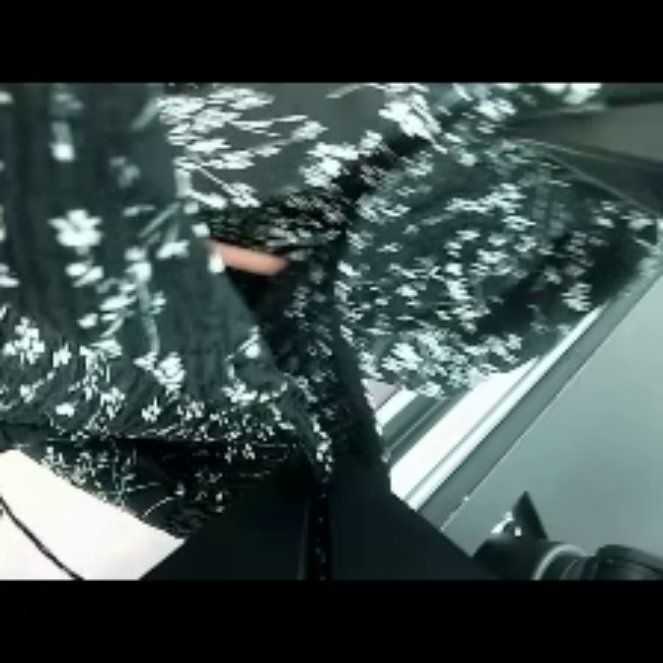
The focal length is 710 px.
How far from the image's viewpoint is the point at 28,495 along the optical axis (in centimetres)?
37.9

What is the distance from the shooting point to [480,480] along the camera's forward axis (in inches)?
23.89

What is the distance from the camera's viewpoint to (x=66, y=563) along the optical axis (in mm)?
389

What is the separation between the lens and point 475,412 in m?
0.609

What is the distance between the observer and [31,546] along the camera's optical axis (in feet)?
1.240

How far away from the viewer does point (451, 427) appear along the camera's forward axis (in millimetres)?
588

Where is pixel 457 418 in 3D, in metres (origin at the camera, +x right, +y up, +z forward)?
(0.124, -0.062, 0.594)

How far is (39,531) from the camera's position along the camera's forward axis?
0.381 m

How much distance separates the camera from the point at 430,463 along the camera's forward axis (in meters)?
0.570

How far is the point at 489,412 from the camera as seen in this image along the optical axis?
623 millimetres
